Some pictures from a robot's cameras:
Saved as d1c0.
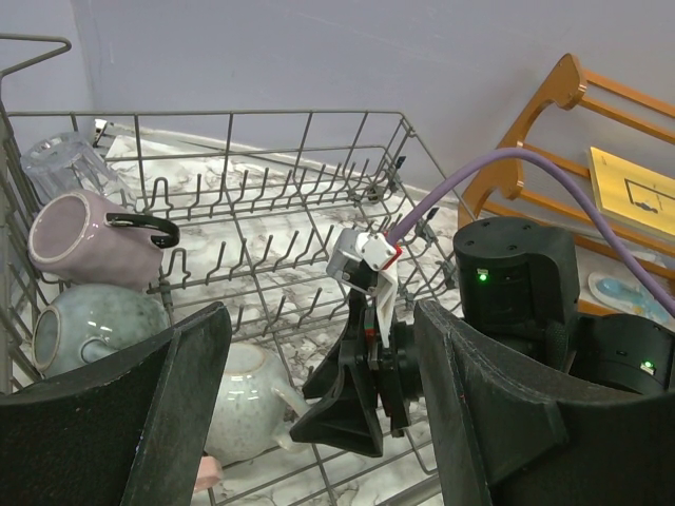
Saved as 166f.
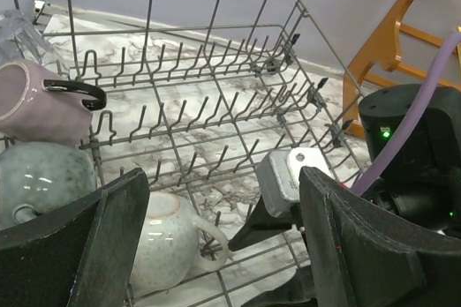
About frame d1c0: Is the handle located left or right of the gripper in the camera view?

Left.

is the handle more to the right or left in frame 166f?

Left.

